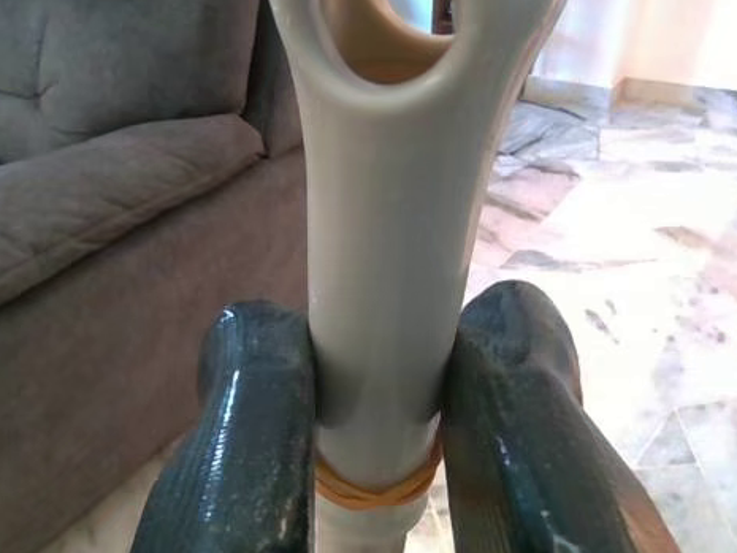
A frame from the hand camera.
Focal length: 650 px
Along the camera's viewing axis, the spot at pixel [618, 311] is 138.7 cm out.
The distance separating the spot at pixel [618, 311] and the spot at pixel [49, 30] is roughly 117.3 cm.
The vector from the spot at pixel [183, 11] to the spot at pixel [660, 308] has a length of 109.1 cm.
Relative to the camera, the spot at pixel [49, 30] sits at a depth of 94.8 cm.
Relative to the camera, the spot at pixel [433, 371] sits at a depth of 9.0 cm.
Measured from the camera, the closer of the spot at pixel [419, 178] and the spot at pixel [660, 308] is the spot at pixel [419, 178].
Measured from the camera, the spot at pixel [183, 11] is 83.8 cm away.
